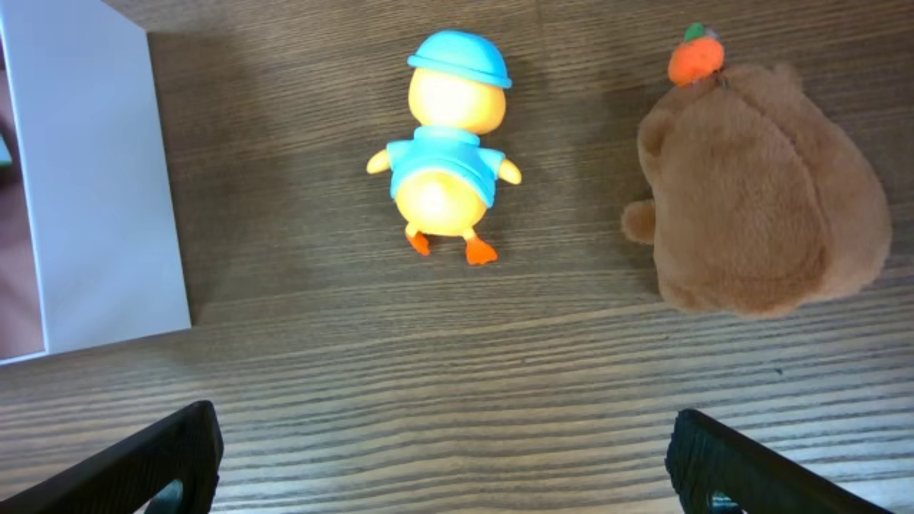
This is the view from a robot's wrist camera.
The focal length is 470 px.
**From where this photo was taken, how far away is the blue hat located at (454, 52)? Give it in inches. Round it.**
9 in.

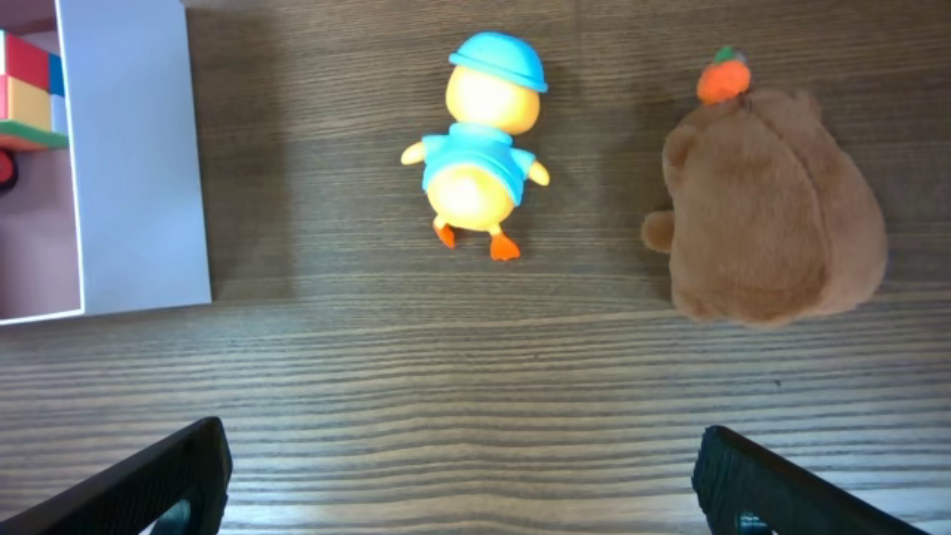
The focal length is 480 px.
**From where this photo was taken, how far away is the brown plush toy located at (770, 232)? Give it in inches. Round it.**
8 in.

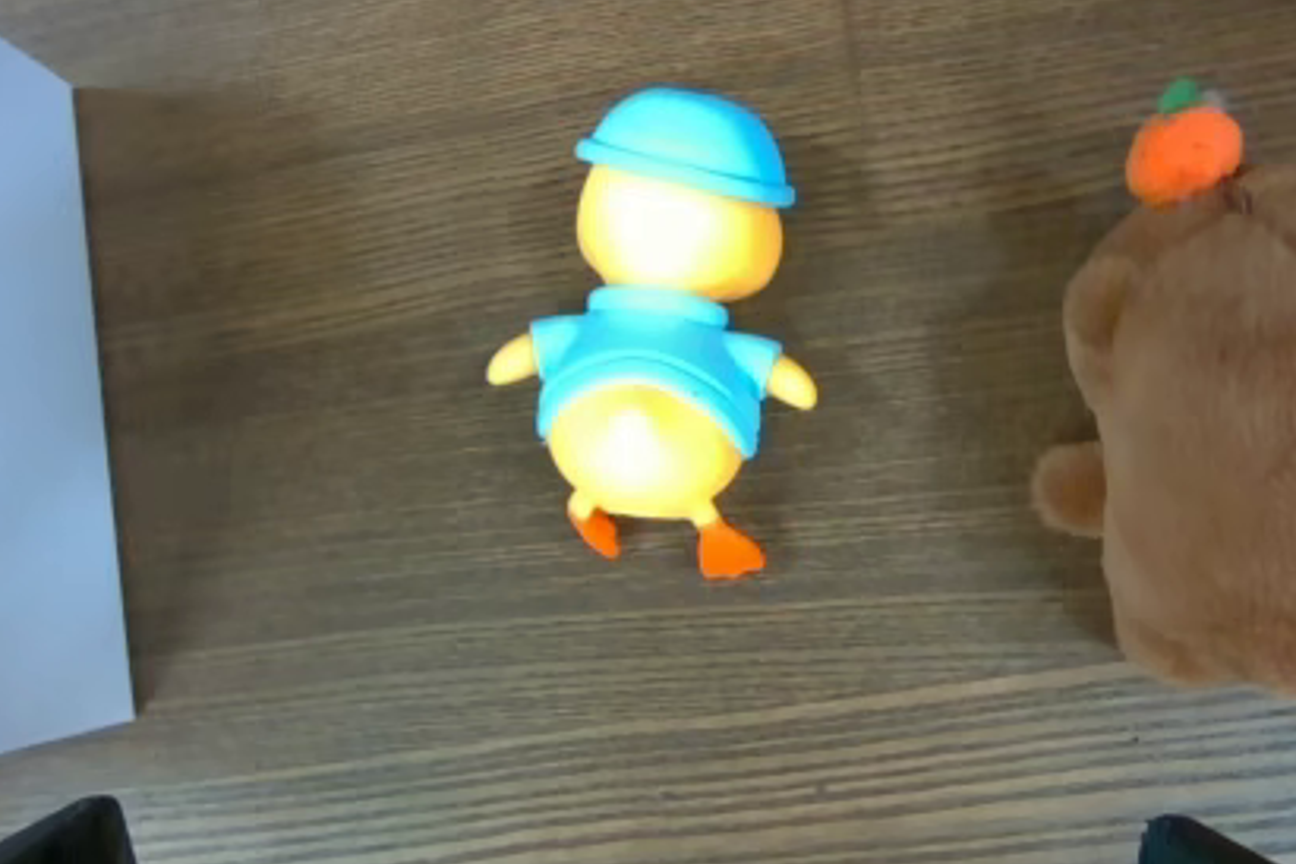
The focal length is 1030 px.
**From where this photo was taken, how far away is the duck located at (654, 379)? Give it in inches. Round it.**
9 in.

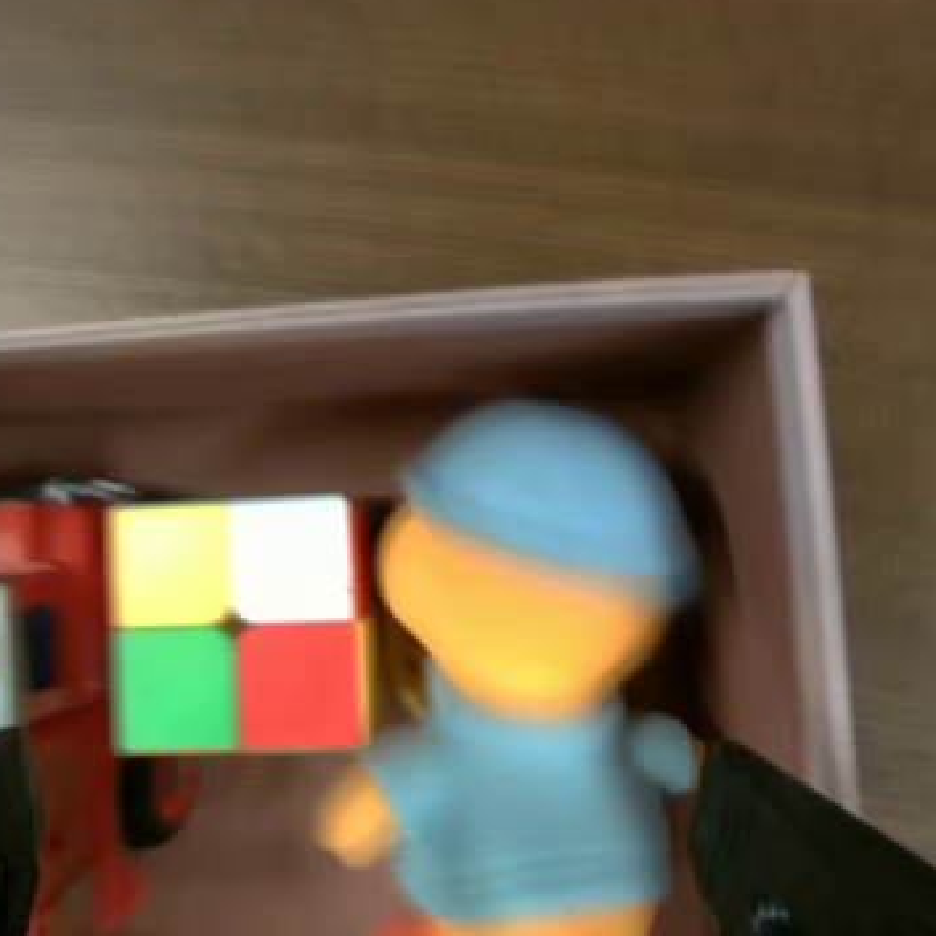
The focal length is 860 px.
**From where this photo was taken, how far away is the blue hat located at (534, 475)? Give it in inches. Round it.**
6 in.

